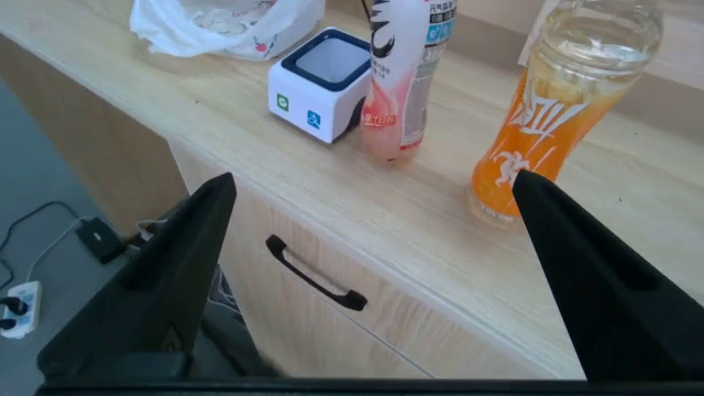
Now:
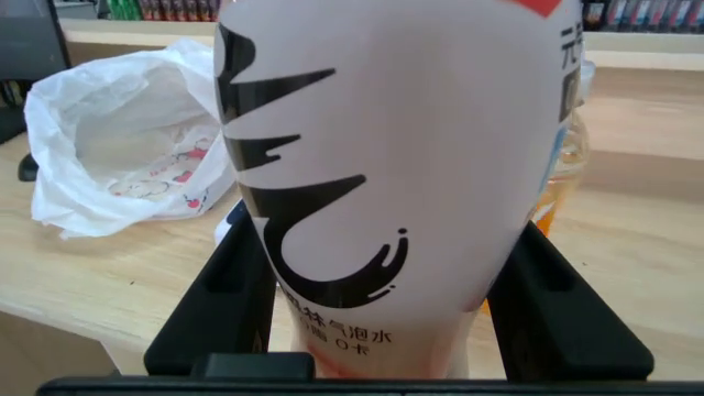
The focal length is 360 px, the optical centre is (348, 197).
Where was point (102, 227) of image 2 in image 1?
[181, 48]
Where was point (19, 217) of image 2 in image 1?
[122, 27]
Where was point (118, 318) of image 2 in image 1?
[181, 125]
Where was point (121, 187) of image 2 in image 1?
[205, 20]
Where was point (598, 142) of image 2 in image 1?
out of view
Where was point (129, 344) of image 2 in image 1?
[185, 145]
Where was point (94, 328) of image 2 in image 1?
[162, 127]
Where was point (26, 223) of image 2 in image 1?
[127, 34]
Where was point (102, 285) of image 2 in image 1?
[174, 97]
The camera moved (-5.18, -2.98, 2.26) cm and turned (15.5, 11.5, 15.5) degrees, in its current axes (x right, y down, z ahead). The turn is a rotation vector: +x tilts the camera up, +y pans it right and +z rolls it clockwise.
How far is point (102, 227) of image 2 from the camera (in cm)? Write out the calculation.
Match in image 1: (181, 48)
Lens distortion: small
Without the rotation = (181, 48) rotated by (-15.5, -11.5, -15.5) degrees = (72, 202)
Parallax in x = 72 - 102 = -30 px
Pixels from centre = 72 - 348 = -276 px
Depth = (focal length · move right - pixels from centre · move ahead) / parallax = (360 · (-5.18) - (-276) · 2.26) / (-30) = (-1864.8 - (-623.76)) / (-30) = -1241.04 / (-30) = 41.4 cm
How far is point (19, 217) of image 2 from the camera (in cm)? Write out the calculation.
Match in image 1: (122, 27)
Lens distortion: small
Without the rotation = (122, 27) rotated by (-15.5, -11.5, -15.5) degrees = (-3, 196)
Parallax in x = -3 - 19 = -22 px
Pixels from centre = -3 - 348 = -351 px
Depth = (focal length · move right - pixels from centre · move ahead) / parallax = (360 · (-5.18) - (-351) · 2.26) / (-22) = (-1864.8 - (-793.26)) / (-22) = -1071.54 / (-22) = 48.7 cm
